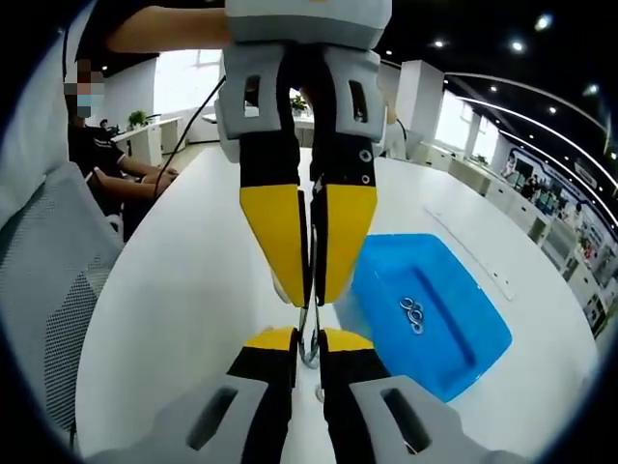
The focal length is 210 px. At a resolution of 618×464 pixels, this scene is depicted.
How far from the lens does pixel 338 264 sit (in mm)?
77

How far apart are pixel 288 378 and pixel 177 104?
195.59 inches

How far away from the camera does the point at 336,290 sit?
0.079m

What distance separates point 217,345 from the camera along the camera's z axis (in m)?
0.138

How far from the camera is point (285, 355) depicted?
7.4 centimetres

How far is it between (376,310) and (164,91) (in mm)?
5171

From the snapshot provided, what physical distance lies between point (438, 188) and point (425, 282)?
21.24 inches

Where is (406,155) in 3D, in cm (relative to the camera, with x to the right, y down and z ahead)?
(104.1, -88.9, 193.6)

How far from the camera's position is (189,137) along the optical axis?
3.505m

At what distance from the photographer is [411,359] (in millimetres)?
110

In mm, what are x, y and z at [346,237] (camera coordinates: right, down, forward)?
(13, 0, 76)

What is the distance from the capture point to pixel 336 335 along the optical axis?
0.093 m

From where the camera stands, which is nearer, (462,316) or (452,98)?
(462,316)

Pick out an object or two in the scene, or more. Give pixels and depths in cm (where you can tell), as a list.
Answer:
- washers (412,314): 18.2 cm
- container (468,341): 14.8 cm
- chair (49,290)
- tweezers (309,349)

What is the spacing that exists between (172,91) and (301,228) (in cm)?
503.3

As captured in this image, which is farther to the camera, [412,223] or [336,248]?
[412,223]

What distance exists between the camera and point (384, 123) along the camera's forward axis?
0.258ft

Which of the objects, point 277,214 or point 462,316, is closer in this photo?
point 277,214
